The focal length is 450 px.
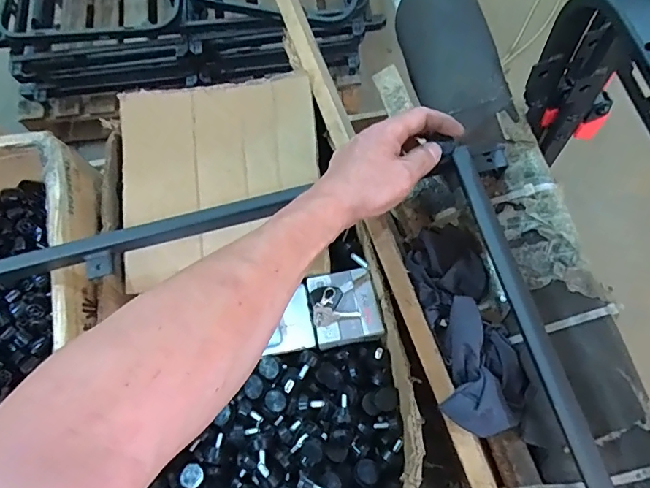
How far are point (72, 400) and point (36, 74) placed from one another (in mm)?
1269

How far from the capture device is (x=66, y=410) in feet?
0.785

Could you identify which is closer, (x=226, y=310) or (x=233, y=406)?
(x=226, y=310)

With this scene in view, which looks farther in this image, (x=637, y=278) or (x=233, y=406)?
(x=637, y=278)

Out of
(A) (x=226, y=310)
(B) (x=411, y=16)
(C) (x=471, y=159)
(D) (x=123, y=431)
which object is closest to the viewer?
(D) (x=123, y=431)

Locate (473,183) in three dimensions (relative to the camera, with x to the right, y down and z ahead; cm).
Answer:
(15.4, -6.3, 46.8)

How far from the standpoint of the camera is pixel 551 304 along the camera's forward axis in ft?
1.509

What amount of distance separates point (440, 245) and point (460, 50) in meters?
0.238

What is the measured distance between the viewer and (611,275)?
1.456 m

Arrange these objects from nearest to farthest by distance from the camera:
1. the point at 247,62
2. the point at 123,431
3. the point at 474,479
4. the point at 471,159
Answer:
the point at 123,431
the point at 474,479
the point at 471,159
the point at 247,62

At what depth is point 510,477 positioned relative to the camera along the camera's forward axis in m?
0.453

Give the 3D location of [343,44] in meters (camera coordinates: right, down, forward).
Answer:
(0.056, -0.598, 1.354)

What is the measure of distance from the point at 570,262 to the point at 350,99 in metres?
1.100

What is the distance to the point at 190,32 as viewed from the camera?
1211 mm

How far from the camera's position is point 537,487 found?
43.8 cm

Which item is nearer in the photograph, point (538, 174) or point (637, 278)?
point (538, 174)

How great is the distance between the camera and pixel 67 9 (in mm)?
1425

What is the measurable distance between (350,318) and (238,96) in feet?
1.037

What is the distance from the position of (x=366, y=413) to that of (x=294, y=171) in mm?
307

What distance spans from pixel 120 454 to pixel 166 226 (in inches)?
10.27

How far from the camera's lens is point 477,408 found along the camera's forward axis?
1.372 ft

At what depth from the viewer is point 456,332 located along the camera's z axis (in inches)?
17.85

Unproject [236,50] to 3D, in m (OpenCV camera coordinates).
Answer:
(-0.260, -0.568, 1.319)
